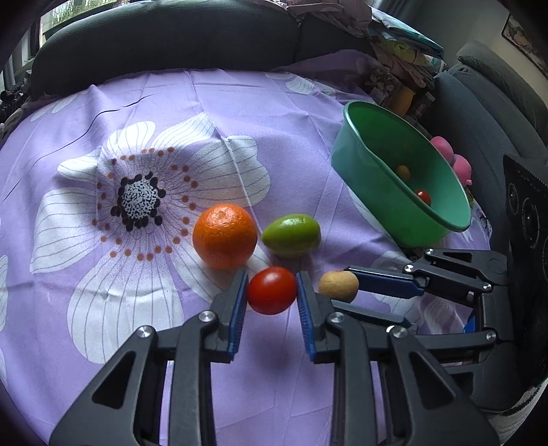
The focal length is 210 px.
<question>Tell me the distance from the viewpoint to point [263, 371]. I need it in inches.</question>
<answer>about 4.6 in</answer>
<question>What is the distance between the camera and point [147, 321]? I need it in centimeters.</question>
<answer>about 11.3 cm</answer>
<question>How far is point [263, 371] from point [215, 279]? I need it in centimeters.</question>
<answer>about 7.4 cm</answer>
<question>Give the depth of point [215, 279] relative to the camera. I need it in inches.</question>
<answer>about 5.7 in</answer>
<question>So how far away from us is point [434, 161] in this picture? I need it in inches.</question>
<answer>about 9.6 in</answer>
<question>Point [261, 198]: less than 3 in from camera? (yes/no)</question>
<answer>no</answer>
